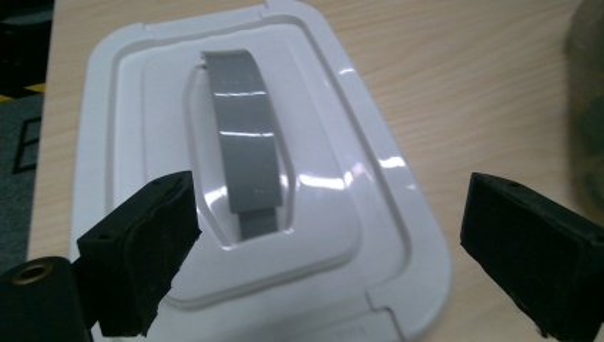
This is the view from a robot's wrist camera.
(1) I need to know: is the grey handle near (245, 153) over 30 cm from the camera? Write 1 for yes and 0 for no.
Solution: 0
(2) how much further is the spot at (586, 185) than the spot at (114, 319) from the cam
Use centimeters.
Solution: That's about 10.8 cm.
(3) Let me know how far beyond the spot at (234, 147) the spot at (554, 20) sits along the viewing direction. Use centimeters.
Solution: About 10.6 cm.
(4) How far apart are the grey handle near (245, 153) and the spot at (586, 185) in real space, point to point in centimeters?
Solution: Somewhere around 18.6 cm.
